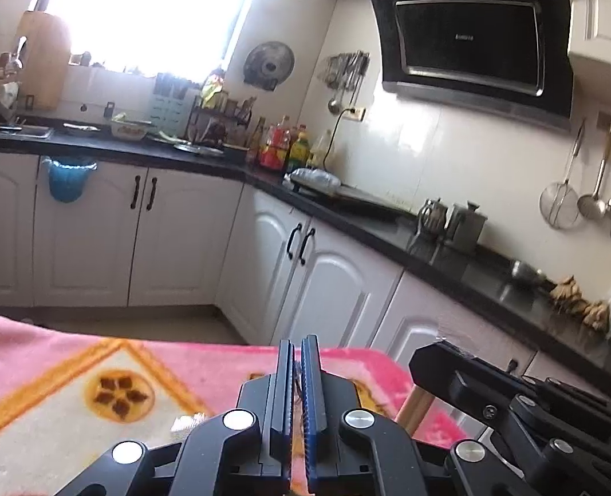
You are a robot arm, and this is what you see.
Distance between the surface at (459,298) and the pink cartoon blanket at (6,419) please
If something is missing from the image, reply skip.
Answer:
About 83 centimeters.
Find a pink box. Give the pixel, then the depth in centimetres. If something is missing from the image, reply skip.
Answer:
skip
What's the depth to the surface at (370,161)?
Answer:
About 167 centimeters.
